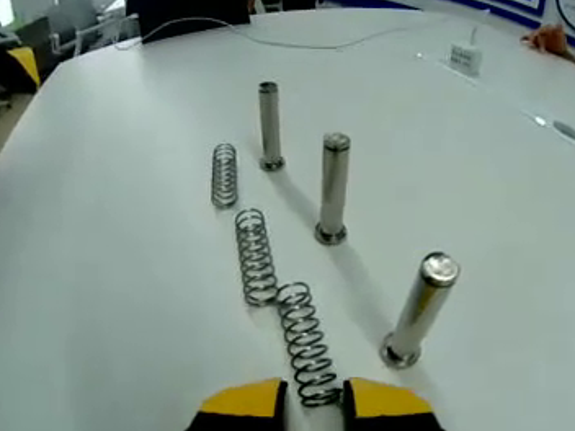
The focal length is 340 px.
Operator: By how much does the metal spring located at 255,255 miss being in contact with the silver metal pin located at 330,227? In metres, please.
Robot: 0.024 m
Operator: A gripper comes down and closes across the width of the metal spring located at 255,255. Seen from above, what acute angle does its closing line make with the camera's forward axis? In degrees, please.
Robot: 79°
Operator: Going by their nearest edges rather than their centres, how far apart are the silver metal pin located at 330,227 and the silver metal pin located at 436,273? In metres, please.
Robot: 0.062 m
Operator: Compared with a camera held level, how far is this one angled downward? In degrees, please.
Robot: 42°
